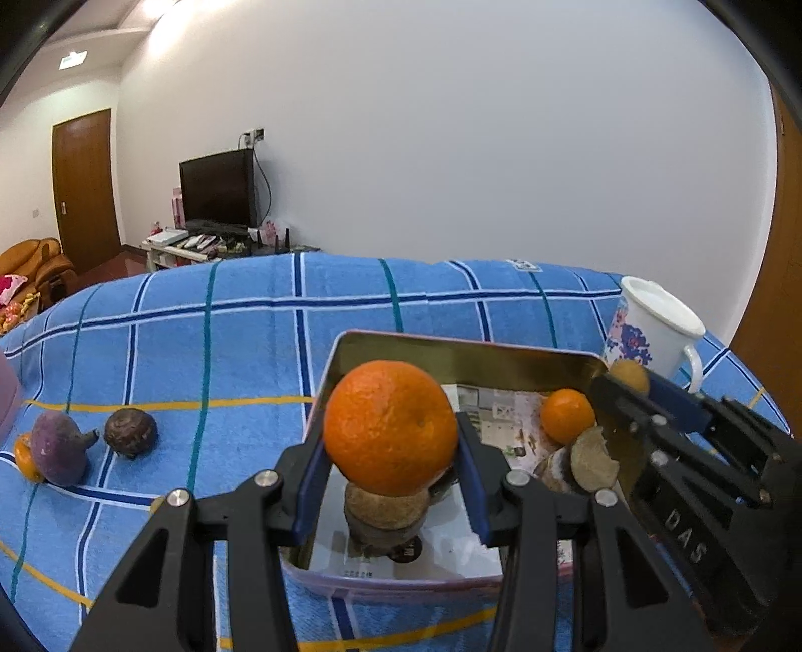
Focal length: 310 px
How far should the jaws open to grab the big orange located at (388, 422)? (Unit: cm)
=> I'd put it at 4.3 cm.
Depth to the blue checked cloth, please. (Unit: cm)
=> That's 20.5 cm.
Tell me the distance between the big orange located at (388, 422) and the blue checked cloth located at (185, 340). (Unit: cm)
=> Roughly 20.5 cm in a straight line.
